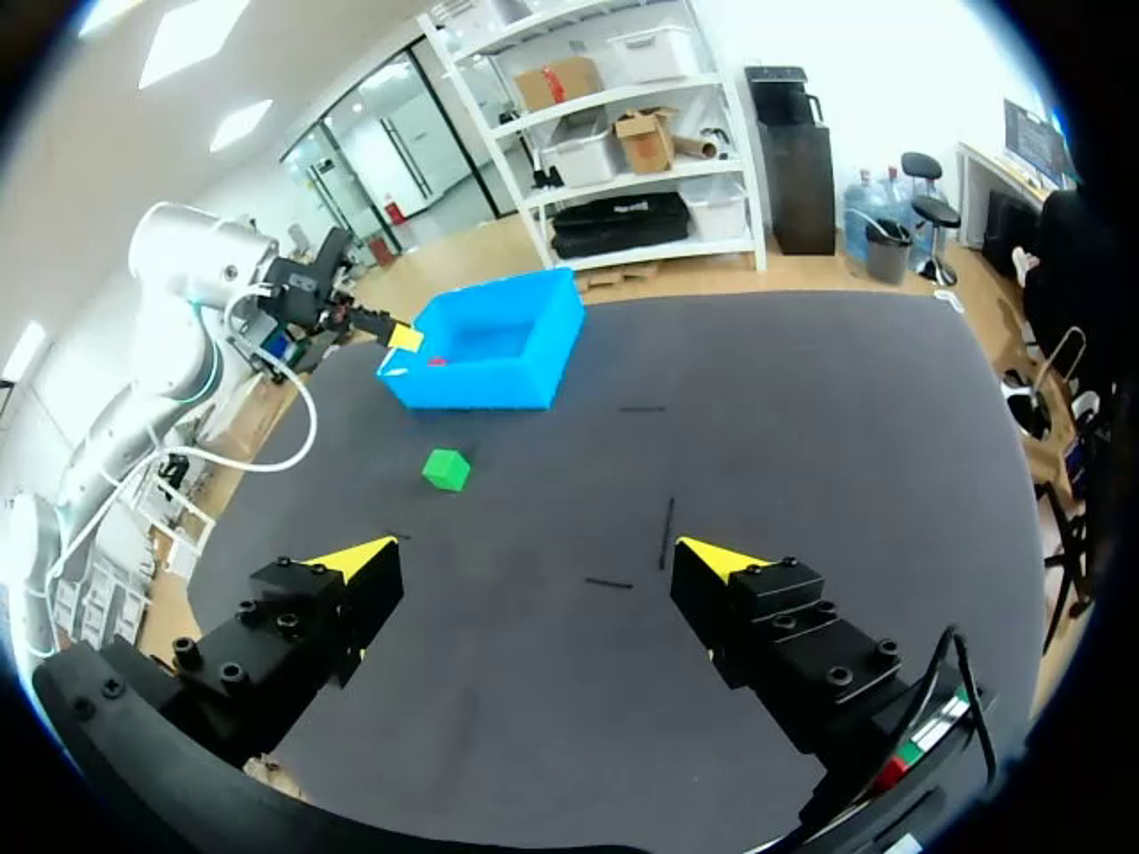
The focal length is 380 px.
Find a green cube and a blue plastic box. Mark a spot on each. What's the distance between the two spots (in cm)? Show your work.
Green cube: pixel (445, 470), depth ≈ 35.0 cm
Blue plastic box: pixel (500, 338), depth ≈ 51.2 cm
Gap in the image plane ≈ 16.2 cm
Depth gap = 51.2 - 35.0 = 16.2 cm
Distance = √(gap in the image plane² + depth gap²) = √(16.2² + 16.2²) = 22.9 cm
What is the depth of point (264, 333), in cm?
326.6
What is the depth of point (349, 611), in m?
0.073
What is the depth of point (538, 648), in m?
0.235
